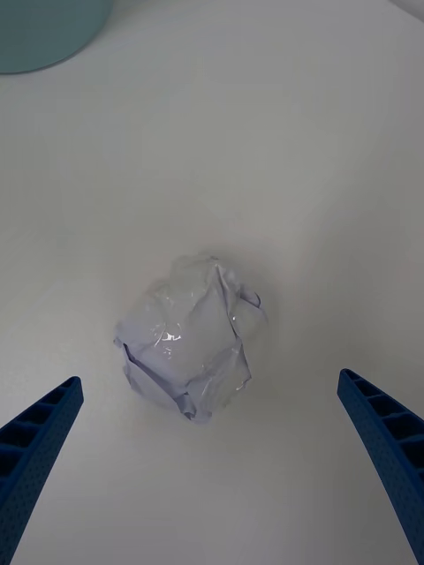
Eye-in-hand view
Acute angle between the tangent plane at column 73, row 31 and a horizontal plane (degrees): 90
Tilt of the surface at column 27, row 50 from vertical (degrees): 1
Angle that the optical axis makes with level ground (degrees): 79
